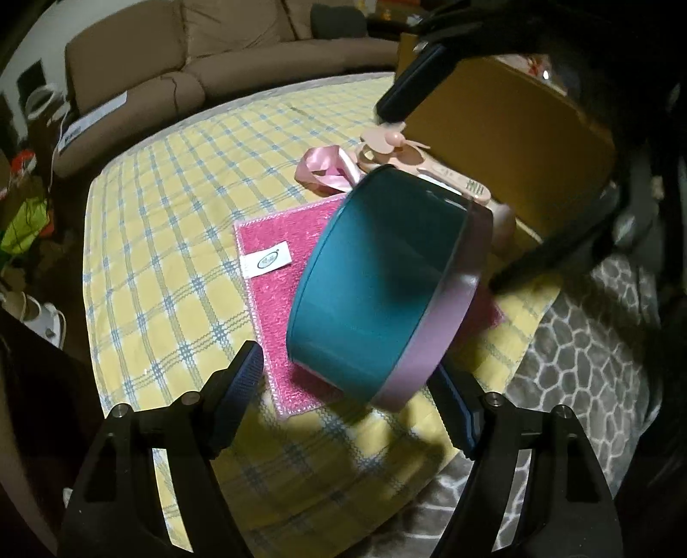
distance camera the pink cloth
19.3 centimetres
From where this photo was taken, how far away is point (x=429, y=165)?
25.5 centimetres
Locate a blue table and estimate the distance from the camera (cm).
I don't see the blue table anywhere in the frame.
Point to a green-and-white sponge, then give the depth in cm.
No green-and-white sponge in view, so I can't say.
